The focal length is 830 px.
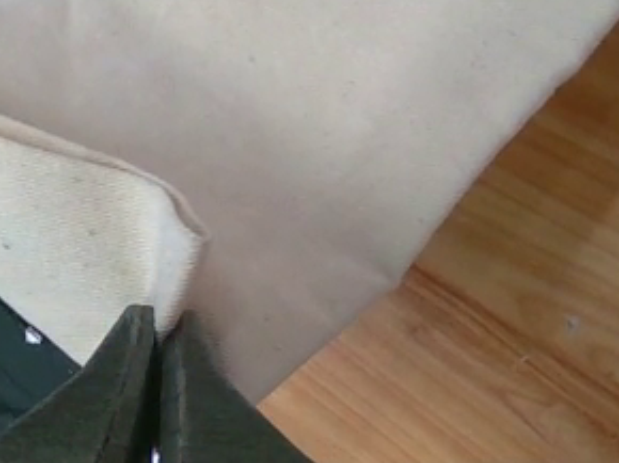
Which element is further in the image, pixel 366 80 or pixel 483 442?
pixel 483 442

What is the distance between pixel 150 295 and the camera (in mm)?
149

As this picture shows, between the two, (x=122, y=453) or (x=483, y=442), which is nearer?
(x=122, y=453)

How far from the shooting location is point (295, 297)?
17.9 cm

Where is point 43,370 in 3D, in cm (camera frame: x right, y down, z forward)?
(-9.5, 5.0, 28.8)

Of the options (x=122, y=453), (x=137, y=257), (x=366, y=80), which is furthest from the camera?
(x=366, y=80)

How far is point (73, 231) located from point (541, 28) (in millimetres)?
114

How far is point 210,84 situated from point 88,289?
62 mm

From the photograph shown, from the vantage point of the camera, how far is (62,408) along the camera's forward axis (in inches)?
3.71

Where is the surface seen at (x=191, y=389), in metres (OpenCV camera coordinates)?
(-0.015, 0.020, 0.102)

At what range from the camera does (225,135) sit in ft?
0.622

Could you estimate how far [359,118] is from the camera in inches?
7.64

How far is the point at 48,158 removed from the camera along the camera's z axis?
15.0 cm

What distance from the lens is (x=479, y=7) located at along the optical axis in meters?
0.193

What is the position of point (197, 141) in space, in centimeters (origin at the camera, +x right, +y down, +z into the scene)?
(-2.6, -2.0, 18.8)

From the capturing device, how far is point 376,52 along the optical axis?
0.639 feet

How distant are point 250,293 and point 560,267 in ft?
0.278

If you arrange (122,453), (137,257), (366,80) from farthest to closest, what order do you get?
(366,80) > (137,257) > (122,453)

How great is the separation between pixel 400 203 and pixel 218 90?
0.049 meters

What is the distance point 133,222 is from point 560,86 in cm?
11.7

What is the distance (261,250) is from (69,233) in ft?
0.146

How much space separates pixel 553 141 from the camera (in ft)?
0.697

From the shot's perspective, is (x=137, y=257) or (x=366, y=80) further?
(x=366, y=80)
